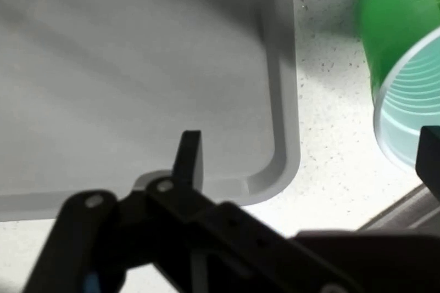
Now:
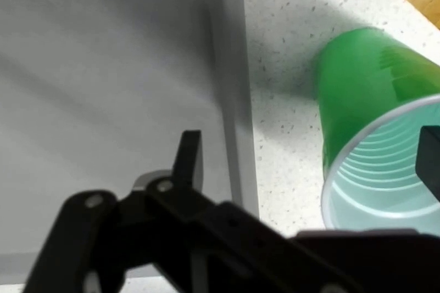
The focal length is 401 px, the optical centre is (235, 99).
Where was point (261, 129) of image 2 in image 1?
[302, 68]
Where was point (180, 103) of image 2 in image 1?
[227, 44]
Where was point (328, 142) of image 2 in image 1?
[378, 63]
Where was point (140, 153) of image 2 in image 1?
[188, 94]
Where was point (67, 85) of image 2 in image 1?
[121, 29]
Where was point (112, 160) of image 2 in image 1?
[163, 101]
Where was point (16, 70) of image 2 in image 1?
[74, 16]
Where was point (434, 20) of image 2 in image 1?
out of view
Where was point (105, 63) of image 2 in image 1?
[156, 7]
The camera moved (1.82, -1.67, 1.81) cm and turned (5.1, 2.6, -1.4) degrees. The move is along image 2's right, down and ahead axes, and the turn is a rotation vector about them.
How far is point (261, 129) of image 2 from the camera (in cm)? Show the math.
In image 1: (302, 68)
Lens distortion: small
Corrected for the turn = (302, 68) rotated by (-5.1, -2.6, 1.4) degrees = (284, 105)
Parallax in y = 105 − 129 = -24 px
Pixels from centre = 105 − 99 = 6 px
Depth = (focal length × move down − pixels from centre × move ahead) ÷ parallax = (401 × (-1.67) − 6 × 1.81) ÷ (-24) = (-669.67 − 10.86) ÷ (-24) = -680.53 ÷ (-24) = 28.4 cm
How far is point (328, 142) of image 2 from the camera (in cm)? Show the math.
In image 1: (378, 63)
Lens distortion: small
Corrected for the turn = (378, 63) rotated by (-5.1, -2.6, 1.4) degrees = (358, 102)
Parallax in y = 102 − 142 = -40 px
Pixels from centre = 102 − 99 = 3 px
Depth = (focal length × move down − pixels from centre × move ahead) ÷ parallax = (401 × (-1.67) − 3 × 1.81) ÷ (-40) = (-669.67 − 5.43) ÷ (-40) = -675.1 ÷ (-40) = 16.9 cm
